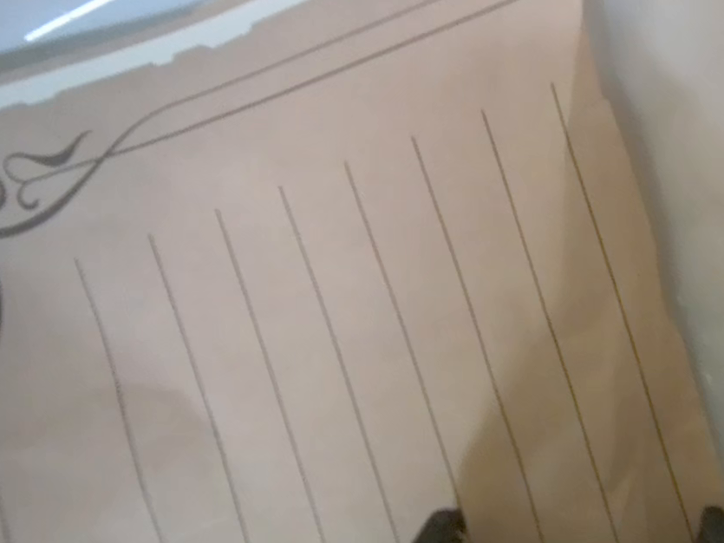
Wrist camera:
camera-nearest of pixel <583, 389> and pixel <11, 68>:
pixel <583, 389>
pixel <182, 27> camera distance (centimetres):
11.0
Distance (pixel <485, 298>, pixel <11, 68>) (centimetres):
8.8
